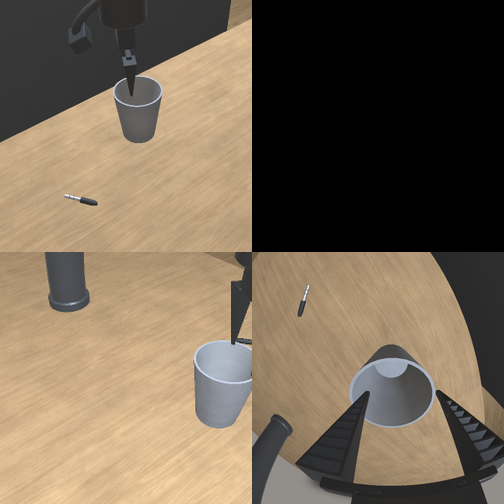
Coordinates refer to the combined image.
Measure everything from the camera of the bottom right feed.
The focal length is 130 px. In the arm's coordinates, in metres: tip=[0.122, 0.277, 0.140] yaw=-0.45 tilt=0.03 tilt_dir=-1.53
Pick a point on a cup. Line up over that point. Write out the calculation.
Cup: pixel (393, 388)
Spot straight below the gripper: (397, 354)
Gap right in the image ≈ -0.007 m
Gap up in the image ≈ -0.047 m
Image right, in the arm's axes = (cos(yaw), sin(yaw)) = (cos(-0.45), sin(-0.45)) = (0.900, -0.435)
Image up, in the arm's axes = (-sin(yaw), cos(yaw)) = (0.435, 0.900)
Move = gap right × image right + gap up × image up = -0.007 × (0.900, -0.435) + (-0.047) × (0.435, 0.900) = (-0.027, -0.039) m
New position = tip + move = (0.122, 0.277) + (-0.027, -0.039) = (0.095, 0.238) m
Length of the move = √((-0.027)² + (-0.039)²) = 0.047 m
Lined up before moving (within 0.02 m)? 0.047 ≥ 0.02, so no
